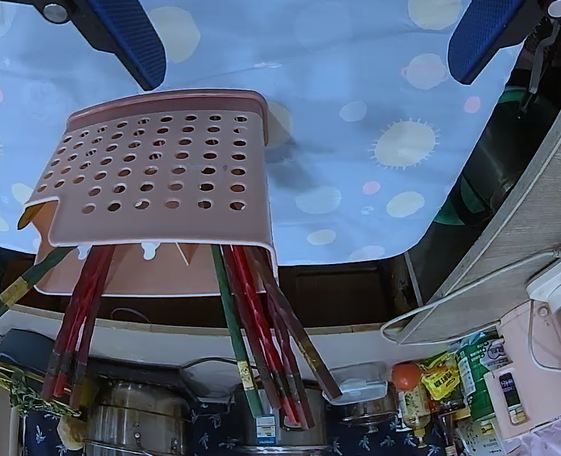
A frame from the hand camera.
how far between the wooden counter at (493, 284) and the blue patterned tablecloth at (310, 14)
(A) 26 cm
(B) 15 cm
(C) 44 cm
C
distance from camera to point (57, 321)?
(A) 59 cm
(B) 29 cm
A
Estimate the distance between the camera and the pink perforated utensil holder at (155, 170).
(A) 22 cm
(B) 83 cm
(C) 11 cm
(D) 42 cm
A
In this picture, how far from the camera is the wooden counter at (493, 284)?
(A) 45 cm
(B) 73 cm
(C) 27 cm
A
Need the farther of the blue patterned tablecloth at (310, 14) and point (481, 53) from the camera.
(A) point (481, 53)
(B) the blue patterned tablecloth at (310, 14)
B
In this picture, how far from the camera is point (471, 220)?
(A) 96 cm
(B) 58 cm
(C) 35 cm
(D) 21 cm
B
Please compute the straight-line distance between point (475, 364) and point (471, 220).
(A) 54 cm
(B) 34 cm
B
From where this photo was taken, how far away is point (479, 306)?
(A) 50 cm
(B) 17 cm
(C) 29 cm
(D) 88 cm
A
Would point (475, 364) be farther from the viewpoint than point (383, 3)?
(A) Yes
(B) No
A
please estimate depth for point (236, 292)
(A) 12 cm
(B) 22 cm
B
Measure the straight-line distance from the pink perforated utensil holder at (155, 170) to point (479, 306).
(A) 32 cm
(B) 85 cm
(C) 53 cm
C
